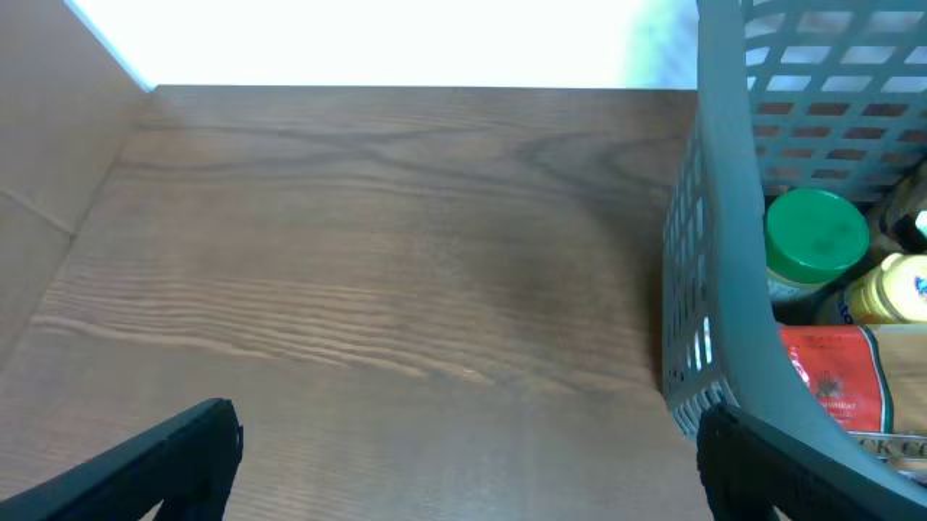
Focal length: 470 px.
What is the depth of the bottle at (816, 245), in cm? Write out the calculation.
Actual span ≈ 7.3 cm
Opposite edges: (814, 189), (819, 287)
Span in the image = √((819 − 814)² + (287 − 189)²) = 98 px
Depth = focal length × actual span / span in the image = 470 × 7.3 / 98 = 35.0 cm
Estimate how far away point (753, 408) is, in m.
0.138
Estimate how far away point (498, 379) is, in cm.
42.4
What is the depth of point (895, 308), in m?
0.292
